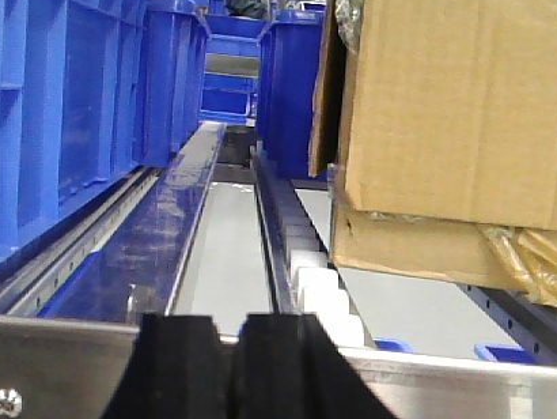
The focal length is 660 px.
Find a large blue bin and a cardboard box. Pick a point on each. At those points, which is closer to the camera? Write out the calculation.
Large blue bin: pixel (175, 42), depth ≈ 65.8 cm
Cardboard box: pixel (495, 101), depth ≈ 34.9 cm
Depths: 34.9 < 65.8
Closer: cardboard box
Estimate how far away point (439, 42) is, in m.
0.346
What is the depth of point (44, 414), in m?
0.211
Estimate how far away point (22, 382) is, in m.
0.207
